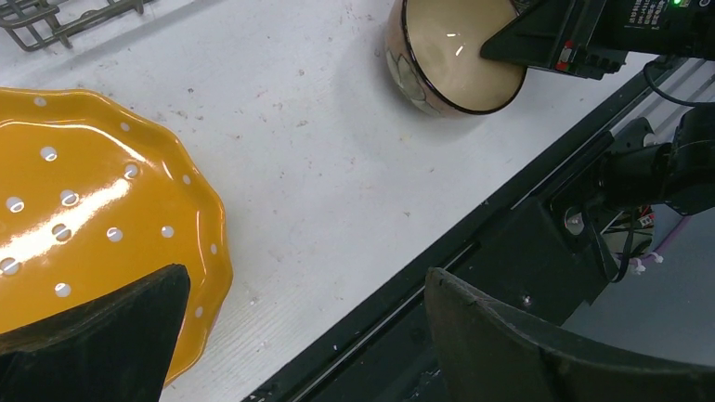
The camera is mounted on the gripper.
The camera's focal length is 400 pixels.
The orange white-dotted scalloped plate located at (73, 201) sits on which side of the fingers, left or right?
left
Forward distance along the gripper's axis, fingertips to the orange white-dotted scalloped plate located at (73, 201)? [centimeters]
around 8 centimeters
